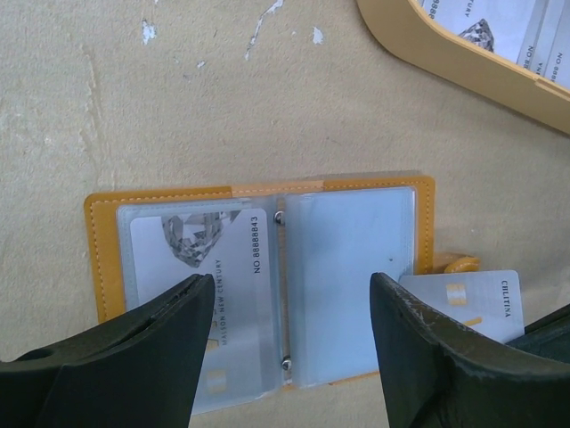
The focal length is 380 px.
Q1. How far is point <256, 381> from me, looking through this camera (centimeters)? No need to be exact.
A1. 17 cm.

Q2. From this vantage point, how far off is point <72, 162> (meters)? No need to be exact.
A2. 0.16 m.

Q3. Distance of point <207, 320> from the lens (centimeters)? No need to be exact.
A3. 14 cm.

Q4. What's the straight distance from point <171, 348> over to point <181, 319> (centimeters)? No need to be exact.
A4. 1 cm.

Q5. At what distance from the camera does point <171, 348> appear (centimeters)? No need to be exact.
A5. 10 cm.

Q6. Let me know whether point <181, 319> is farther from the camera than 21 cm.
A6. No.

